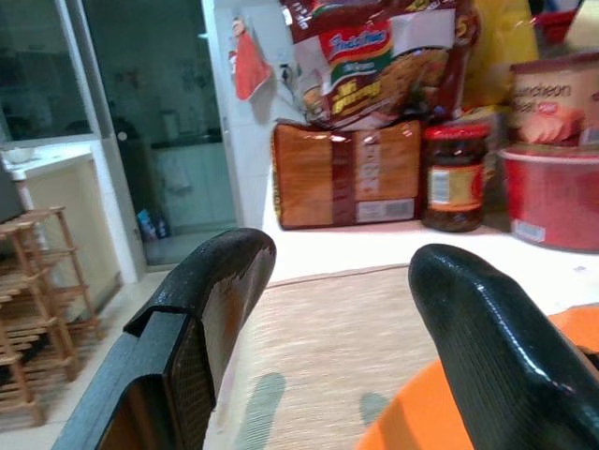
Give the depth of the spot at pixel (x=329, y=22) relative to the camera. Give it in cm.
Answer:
Looks like 38.7 centimeters.
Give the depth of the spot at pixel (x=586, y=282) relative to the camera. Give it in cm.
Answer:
Looks like 28.5 centimeters.
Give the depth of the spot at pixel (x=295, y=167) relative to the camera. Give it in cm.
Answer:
Looks like 43.2 centimeters.
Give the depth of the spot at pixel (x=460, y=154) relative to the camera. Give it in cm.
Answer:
Looks like 37.9 centimeters.
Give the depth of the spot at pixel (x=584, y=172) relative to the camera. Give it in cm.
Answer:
Looks like 30.3 centimeters.
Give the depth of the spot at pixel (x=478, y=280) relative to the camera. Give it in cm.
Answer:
Looks like 7.6 centimeters.
